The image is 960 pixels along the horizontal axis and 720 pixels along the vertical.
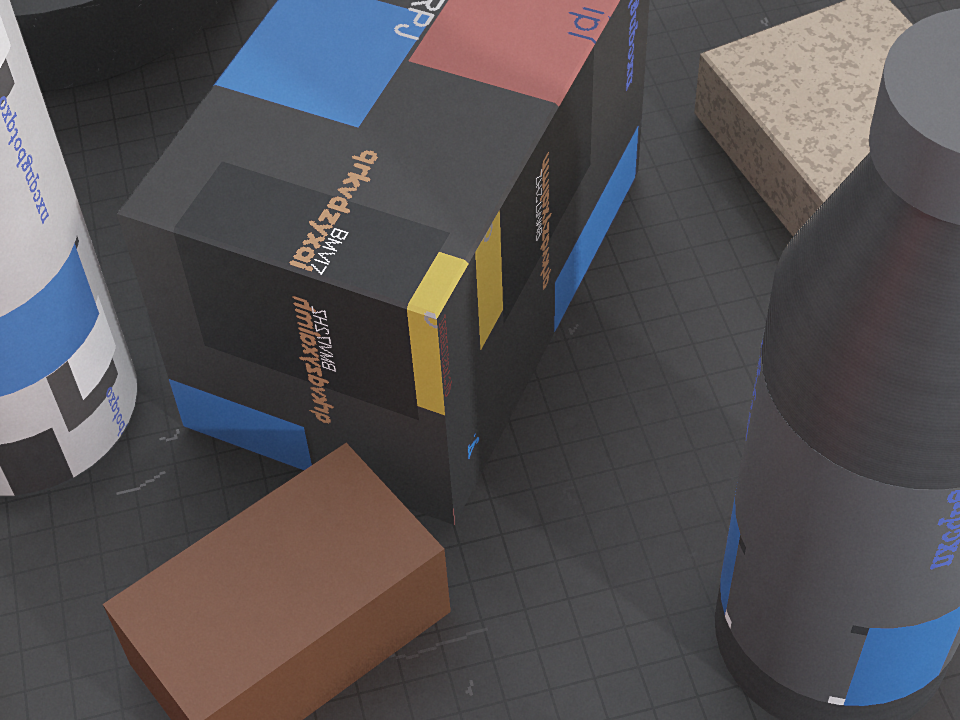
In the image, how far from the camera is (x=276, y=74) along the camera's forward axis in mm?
344

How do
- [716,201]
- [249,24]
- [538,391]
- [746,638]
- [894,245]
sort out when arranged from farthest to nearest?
[249,24] → [716,201] → [538,391] → [746,638] → [894,245]

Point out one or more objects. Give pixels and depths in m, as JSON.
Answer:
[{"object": "block", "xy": [285, 599], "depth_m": 0.325}]

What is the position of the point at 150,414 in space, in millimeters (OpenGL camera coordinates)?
(-78, -13, -386)

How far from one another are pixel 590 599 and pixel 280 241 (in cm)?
10.4

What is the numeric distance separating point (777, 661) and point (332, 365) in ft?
0.350

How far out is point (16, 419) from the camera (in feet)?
1.138

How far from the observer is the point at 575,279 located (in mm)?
399

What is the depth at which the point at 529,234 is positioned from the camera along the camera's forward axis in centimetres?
34.7

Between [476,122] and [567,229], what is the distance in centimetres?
5.1

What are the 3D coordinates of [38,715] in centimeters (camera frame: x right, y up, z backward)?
(-9.2, -7.4, -34.1)

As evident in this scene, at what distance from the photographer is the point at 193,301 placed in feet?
1.105

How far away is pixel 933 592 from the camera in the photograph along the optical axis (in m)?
0.285

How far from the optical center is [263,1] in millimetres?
473

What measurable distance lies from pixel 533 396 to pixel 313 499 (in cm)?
7.0

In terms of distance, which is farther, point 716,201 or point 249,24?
point 249,24

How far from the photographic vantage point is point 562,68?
13.49 inches

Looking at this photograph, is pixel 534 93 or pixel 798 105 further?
pixel 798 105
